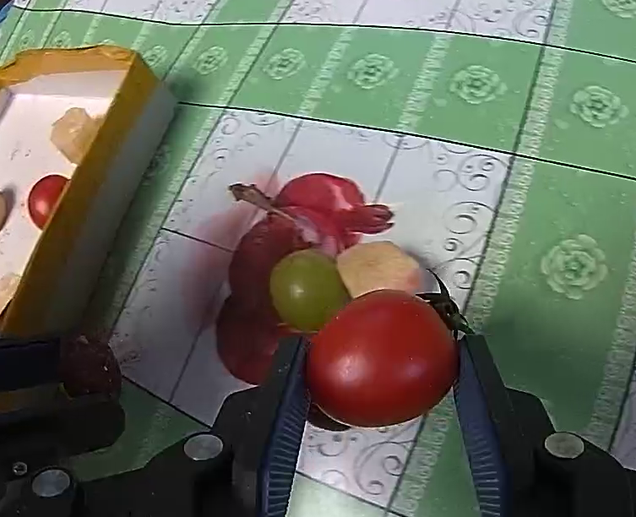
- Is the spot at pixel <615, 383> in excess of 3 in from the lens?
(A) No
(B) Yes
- (B) Yes
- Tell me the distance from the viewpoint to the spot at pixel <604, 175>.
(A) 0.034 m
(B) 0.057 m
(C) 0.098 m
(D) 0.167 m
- (D) 0.167 m
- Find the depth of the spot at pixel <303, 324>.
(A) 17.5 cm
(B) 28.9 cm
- (A) 17.5 cm
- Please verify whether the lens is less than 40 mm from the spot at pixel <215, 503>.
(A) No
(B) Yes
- (A) No
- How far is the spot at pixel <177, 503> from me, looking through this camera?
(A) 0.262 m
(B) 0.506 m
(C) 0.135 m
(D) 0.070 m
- (D) 0.070 m
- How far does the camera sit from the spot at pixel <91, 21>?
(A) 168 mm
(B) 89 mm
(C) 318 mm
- (C) 318 mm
